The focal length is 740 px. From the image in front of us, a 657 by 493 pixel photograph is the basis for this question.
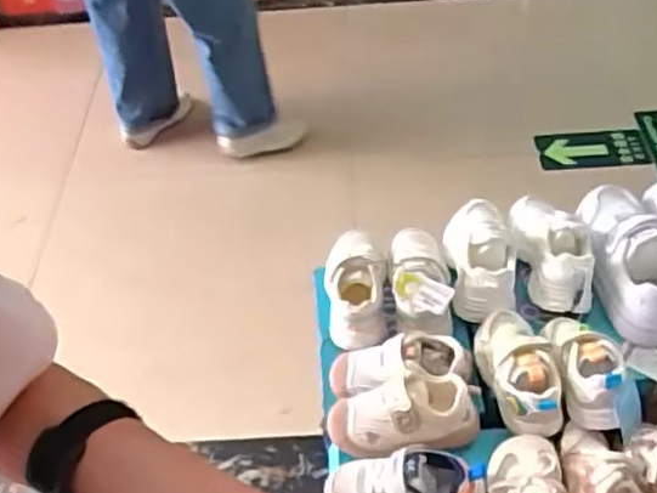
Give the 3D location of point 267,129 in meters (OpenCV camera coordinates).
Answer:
(-0.177, -0.343, 2.175)

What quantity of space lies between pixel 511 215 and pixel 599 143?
1.180m

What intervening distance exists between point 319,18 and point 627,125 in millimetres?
1133

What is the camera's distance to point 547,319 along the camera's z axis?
0.941m

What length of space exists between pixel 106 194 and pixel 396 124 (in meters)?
0.927

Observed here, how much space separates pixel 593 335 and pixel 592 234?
0.171m

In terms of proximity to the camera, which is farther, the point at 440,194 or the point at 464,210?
the point at 440,194

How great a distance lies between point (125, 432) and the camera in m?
0.422

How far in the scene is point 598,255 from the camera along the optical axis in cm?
93.6

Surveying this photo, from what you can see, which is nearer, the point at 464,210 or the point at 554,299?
the point at 554,299

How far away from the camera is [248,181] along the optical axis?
7.146ft

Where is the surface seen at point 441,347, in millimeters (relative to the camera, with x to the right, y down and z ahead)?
(136, 122, 893)

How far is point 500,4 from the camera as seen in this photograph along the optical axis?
2488mm

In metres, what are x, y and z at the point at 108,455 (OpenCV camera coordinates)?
(-0.120, 0.115, 0.409)

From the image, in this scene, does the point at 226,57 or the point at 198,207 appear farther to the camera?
the point at 198,207

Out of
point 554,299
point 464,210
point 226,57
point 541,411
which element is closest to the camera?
point 541,411

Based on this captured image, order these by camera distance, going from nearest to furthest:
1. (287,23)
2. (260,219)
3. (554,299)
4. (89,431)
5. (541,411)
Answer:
1. (89,431)
2. (541,411)
3. (554,299)
4. (260,219)
5. (287,23)

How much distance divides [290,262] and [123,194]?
0.585 metres

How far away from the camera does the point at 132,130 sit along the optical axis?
7.496 ft

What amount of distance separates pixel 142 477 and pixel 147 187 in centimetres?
196.5

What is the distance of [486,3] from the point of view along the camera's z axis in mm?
2522

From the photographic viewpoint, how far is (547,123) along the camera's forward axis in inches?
88.26

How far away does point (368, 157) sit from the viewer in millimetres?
2106
